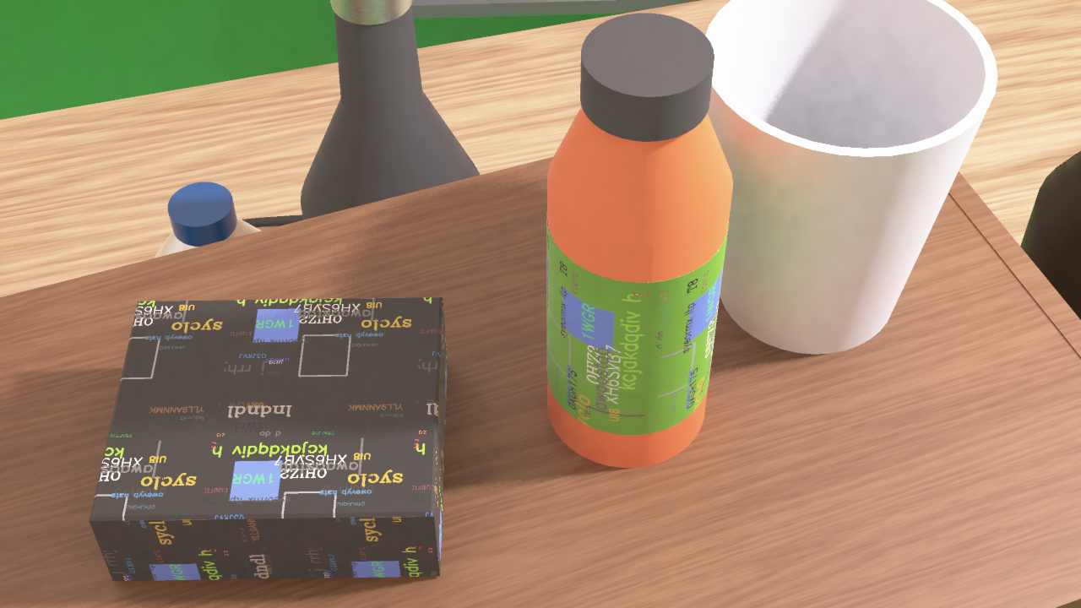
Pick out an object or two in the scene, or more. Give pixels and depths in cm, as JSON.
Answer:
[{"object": "cup", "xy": [828, 203], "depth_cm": 38.8}, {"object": "box", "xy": [277, 441], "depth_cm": 38.8}]

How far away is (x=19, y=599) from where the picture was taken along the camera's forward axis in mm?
390

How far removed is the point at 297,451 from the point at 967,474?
7.19 inches

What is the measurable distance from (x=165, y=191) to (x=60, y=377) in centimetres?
47.3

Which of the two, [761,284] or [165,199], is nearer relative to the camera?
[761,284]

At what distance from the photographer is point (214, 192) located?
704 millimetres

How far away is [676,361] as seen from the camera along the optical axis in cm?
38.7

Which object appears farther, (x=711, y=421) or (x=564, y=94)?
(x=564, y=94)

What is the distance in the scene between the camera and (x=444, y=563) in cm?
39.7

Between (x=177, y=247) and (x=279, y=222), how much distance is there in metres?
0.171

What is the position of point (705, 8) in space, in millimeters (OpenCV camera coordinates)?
(111, -199, 1015)

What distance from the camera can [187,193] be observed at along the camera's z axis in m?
0.703

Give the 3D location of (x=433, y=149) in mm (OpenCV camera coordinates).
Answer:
(-42, -61, 593)

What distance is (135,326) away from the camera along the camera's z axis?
1.359 feet

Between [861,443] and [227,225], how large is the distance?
0.369 meters

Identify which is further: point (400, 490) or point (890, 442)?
point (890, 442)

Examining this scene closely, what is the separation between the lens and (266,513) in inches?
14.68

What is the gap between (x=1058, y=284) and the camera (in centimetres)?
53.9
